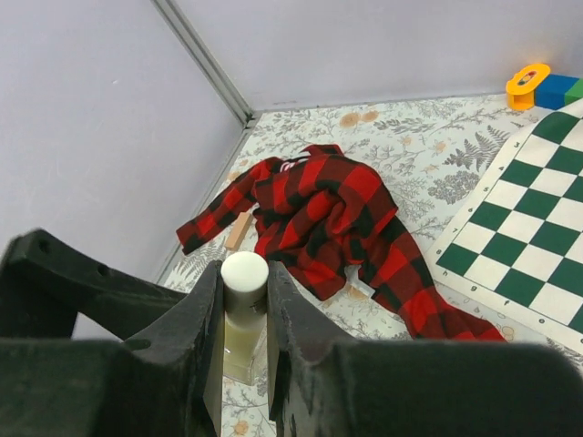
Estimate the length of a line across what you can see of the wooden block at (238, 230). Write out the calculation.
Actual size ~ 7.7 cm
Edge pixels: (229, 249), (247, 212)
Size in pixels = sqrt((247 - 229)**2 + (249 - 212)**2) = 41 px
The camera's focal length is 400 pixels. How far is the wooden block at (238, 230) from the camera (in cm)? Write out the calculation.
Depth = focal length * actual size / size in pixels = 400 * 7.7 / 41 = 75.1 cm
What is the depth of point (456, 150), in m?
0.59
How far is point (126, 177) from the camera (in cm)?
78.4
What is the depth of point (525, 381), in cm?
3.2
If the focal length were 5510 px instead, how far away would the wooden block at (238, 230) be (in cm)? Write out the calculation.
Depth = focal length * actual size / size in pixels = 5510 * 7.7 / 41 = 1034.8 cm
